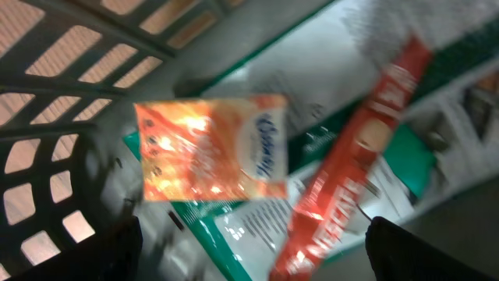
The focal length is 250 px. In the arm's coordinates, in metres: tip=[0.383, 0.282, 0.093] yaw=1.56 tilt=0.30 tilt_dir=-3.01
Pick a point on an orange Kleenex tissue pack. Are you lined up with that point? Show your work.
Orange Kleenex tissue pack: at (214, 152)
Where the gripper would land: (252, 198)
Offset right in the image ≈ -0.019 m
Offset up in the image ≈ 0.022 m
Image right, in the arm's axes = (cos(yaw), sin(yaw)) = (cos(1.56), sin(1.56)) = (0.011, 1.000)
Image up, in the arm's axes = (-sin(yaw), cos(yaw)) = (-1.000, 0.011)
Move = offset right · image right + offset up · image up = -0.019 · (0.011, 1.000) + 0.022 · (-1.000, 0.011) = (-0.022, -0.019) m
New position = tip + move = (0.383, 0.282) + (-0.022, -0.019) = (0.361, 0.263) m
Distance to move = √((-0.022)² + (-0.019)²) = 0.029 m
Lined up (within 0.02 m)? 0.029 ≥ 0.02, so no
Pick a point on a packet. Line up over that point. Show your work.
Packet: at (324, 208)
Where the gripper would land: (252, 198)
Offset right in the image ≈ 0.039 m
Offset up in the image ≈ -0.011 m
Image right, in the arm's axes = (cos(yaw), sin(yaw)) = (cos(1.56), sin(1.56)) = (0.011, 1.000)
Image up, in the arm's axes = (-sin(yaw), cos(yaw)) = (-1.000, 0.011)
Move = offset right · image right + offset up · image up = 0.039 · (0.011, 1.000) + (-0.011) · (-1.000, 0.011) = (0.011, 0.039) m
New position = tip + move = (0.383, 0.282) + (0.011, 0.039) = (0.394, 0.321) m
Distance to move = √(0.011² + 0.039²) = 0.041 m
Lined up before the move (within 0.02 m)? 0.041 ≥ 0.02, so no
